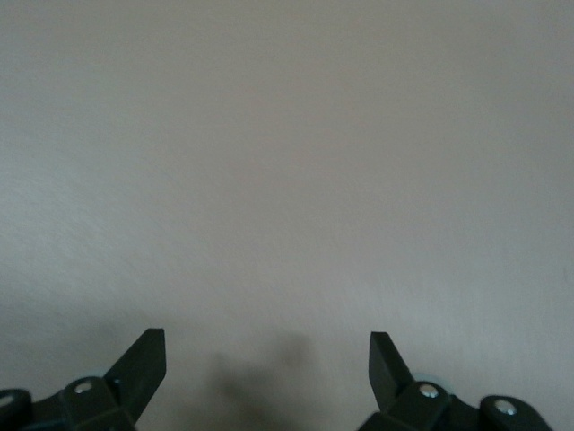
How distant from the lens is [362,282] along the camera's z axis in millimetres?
210

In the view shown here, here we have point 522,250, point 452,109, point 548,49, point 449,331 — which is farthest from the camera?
point 548,49

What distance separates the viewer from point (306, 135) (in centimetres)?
23.6

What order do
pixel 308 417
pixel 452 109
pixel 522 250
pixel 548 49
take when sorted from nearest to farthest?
pixel 308 417, pixel 522 250, pixel 452 109, pixel 548 49

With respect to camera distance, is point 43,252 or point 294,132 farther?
point 294,132

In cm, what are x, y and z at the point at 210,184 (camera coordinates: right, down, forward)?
(-5.0, -2.2, 21.8)

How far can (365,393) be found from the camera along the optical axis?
0.627 ft

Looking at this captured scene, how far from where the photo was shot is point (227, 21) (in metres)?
0.257

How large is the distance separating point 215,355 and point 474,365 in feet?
0.493

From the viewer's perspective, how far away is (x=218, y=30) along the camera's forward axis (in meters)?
0.254

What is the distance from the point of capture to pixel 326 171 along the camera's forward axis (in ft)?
0.753

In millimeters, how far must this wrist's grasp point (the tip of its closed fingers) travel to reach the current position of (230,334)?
36

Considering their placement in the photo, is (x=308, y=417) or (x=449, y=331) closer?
(x=308, y=417)

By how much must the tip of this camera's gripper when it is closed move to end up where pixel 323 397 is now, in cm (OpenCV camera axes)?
(2.9, 3.5, 2.4)

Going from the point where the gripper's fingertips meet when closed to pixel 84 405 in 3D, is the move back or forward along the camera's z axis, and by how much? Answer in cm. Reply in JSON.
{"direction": "back", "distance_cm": 6.6}

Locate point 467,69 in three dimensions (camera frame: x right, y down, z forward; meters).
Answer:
(0.139, -0.117, 0.269)

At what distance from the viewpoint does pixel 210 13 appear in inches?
10.15

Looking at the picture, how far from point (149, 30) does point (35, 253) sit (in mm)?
170

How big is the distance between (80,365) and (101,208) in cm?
8.7

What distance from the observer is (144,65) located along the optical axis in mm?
238

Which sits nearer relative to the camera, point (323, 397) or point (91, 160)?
point (323, 397)

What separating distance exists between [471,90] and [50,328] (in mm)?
319

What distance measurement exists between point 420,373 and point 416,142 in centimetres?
15.1

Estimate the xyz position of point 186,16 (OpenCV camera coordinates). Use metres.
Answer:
(-0.076, -0.150, 0.255)

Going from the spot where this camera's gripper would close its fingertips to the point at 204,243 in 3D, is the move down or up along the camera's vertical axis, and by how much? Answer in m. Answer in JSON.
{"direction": "up", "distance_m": 0.048}

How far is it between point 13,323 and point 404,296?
217 millimetres

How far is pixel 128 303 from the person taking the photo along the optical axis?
0.192 m
